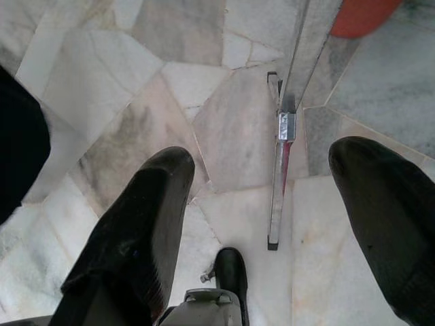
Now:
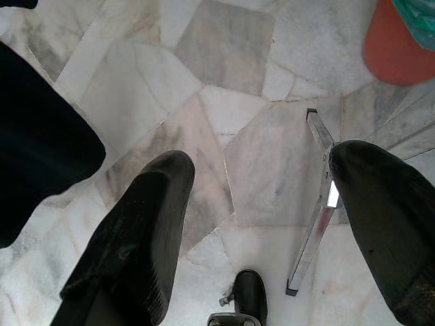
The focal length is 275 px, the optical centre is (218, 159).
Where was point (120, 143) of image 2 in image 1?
[89, 131]
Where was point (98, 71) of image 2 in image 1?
[57, 63]
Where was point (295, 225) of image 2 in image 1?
[268, 184]
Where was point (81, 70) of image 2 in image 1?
[39, 64]
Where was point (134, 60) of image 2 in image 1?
[92, 47]
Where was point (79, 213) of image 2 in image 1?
[57, 205]
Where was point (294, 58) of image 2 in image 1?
[249, 24]
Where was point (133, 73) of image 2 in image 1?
[93, 59]
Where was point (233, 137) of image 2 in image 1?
[200, 109]
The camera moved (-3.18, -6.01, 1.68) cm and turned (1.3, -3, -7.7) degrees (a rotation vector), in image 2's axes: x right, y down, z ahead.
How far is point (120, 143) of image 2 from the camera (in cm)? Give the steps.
Same point in image 1: (89, 131)
Lens distortion: small
Without the rotation = (89, 131) rotated by (-1.3, 3, 7.7) degrees = (111, 122)
Shift in y = 122 - 143 = -21 px
Pixels from centre = 122 - 159 = -37 px
Depth = (focal length * move down - pixels from centre * move ahead) / shift = (275 * (-6.01) - (-37) * 1.68) / (-21) = (-1652.75 - (-62.16)) / (-21) = -1590.59 / (-21) = 75.7 cm
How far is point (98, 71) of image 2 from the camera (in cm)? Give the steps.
Same point in image 1: (57, 63)
Lens distortion: small
Without the rotation = (57, 63) rotated by (-1.3, 3, 7.7) degrees = (90, 53)
Shift in y = 53 - 71 = -18 px
Pixels from centre = 53 - 159 = -106 px
Depth = (focal length * move down - pixels from centre * move ahead) / shift = (275 * (-6.01) - (-106) * 1.68) / (-18) = (-1652.75 - (-178.08)) / (-18) = -1474.67 / (-18) = 81.9 cm
